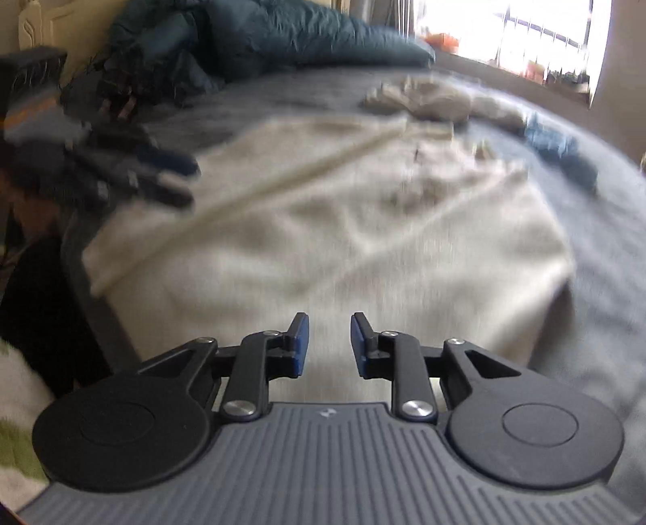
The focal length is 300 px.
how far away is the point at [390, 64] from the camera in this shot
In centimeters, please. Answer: 115.7
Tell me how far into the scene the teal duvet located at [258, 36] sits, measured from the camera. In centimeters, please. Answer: 74.1
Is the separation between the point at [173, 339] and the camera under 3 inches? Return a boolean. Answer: false
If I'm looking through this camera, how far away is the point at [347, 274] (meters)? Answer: 0.225
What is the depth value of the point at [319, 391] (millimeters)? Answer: 150
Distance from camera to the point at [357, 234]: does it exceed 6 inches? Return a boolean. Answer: true
